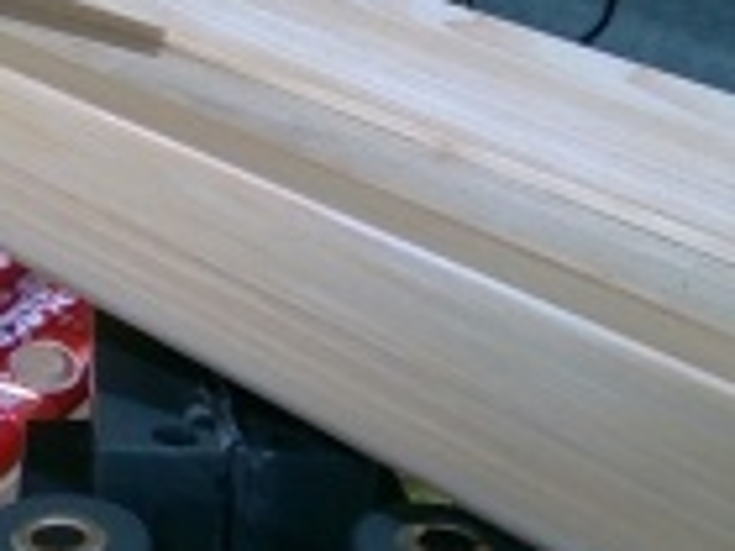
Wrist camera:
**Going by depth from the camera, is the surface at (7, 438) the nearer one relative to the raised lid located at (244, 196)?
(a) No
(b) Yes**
a

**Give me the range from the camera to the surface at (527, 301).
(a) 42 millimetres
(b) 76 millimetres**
b

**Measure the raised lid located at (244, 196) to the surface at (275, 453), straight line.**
18 millimetres.

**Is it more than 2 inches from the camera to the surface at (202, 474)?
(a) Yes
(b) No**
a

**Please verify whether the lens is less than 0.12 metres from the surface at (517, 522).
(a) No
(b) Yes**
b

